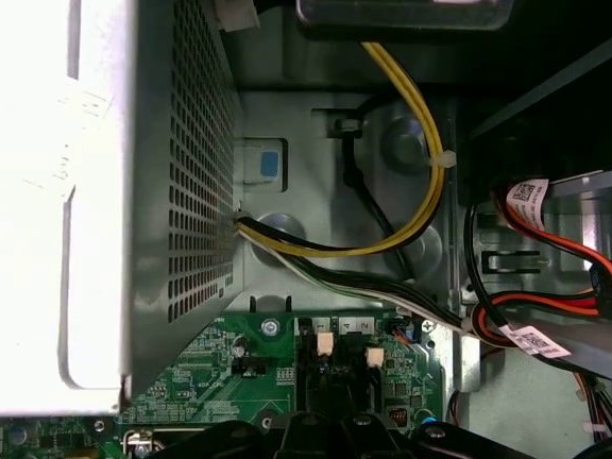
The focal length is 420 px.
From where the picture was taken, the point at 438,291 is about 21 cm away.
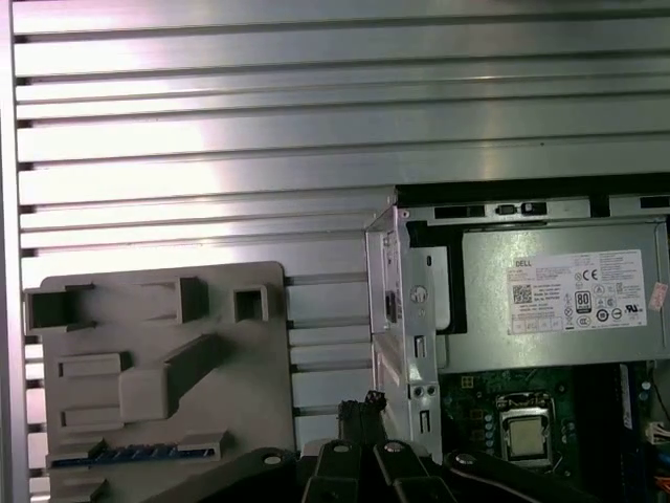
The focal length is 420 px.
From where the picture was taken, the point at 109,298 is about 37 cm away.
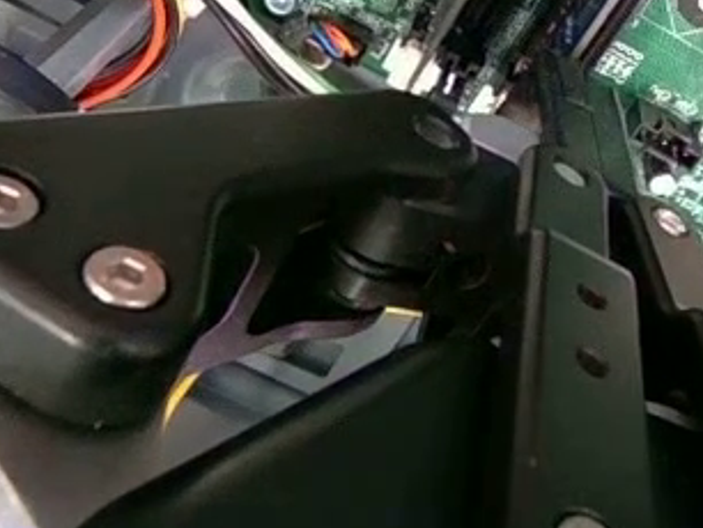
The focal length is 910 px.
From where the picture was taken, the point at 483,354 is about 9 cm away.
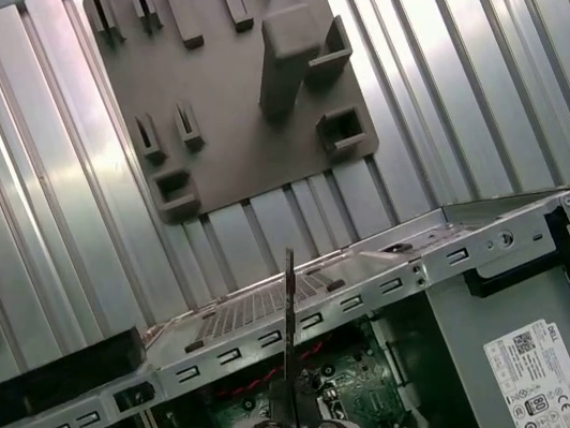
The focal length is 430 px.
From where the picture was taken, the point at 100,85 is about 38 cm away.
